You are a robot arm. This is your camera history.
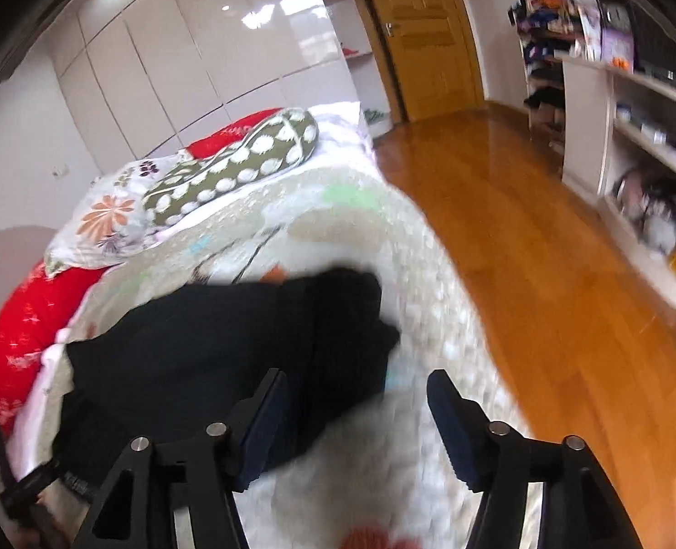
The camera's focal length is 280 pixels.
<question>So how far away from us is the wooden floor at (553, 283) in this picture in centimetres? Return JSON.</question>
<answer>{"value_cm": 69.7}</answer>
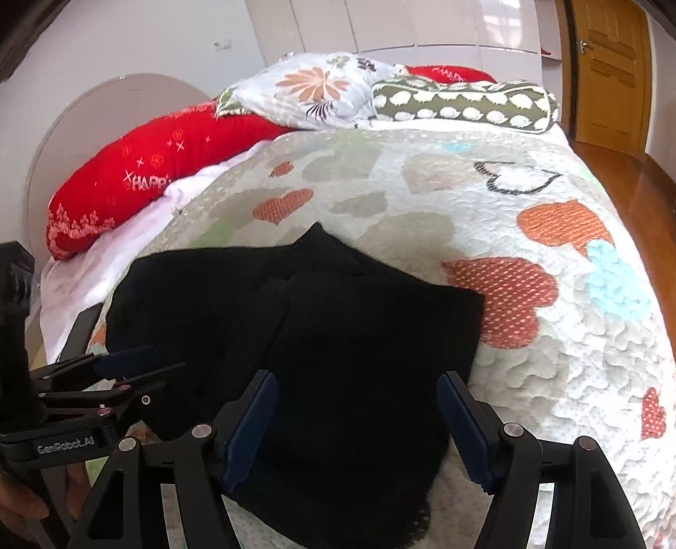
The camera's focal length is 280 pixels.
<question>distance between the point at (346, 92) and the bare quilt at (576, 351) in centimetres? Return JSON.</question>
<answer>{"value_cm": 73.5}</answer>
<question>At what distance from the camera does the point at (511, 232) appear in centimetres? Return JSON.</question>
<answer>{"value_cm": 21.9}</answer>
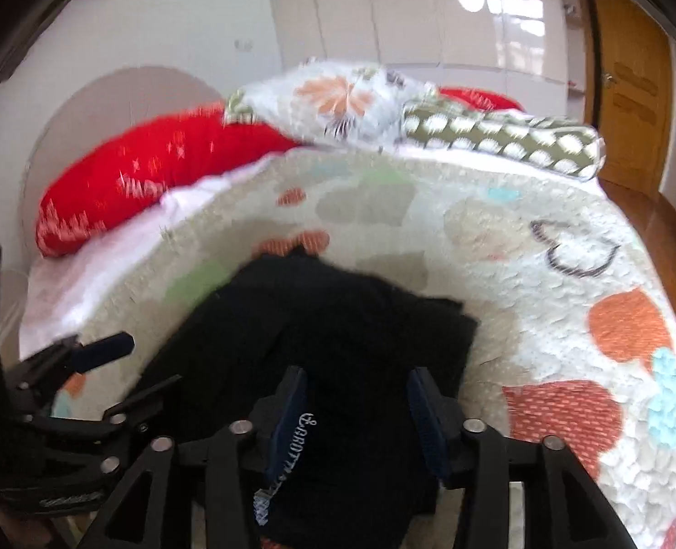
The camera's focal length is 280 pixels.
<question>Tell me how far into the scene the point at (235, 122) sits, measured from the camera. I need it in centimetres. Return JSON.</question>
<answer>{"value_cm": 58.9}</answer>
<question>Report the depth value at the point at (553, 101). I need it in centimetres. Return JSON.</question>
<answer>{"value_cm": 114.7}</answer>
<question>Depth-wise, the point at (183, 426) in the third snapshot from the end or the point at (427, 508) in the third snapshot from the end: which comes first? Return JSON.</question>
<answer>{"value": "point at (427, 508) in the third snapshot from the end"}</answer>
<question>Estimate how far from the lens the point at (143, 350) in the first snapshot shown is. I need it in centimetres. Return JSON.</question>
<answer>{"value_cm": 21.7}</answer>
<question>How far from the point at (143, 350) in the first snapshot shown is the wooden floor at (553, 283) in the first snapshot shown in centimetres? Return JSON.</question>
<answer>{"value_cm": 99.1}</answer>
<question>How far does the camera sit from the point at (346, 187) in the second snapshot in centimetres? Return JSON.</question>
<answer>{"value_cm": 37.1}</answer>
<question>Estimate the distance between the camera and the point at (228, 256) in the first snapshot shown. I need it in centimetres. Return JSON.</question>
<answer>{"value_cm": 32.1}</answer>
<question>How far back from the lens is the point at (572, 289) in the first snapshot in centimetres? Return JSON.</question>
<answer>{"value_cm": 65.4}</answer>
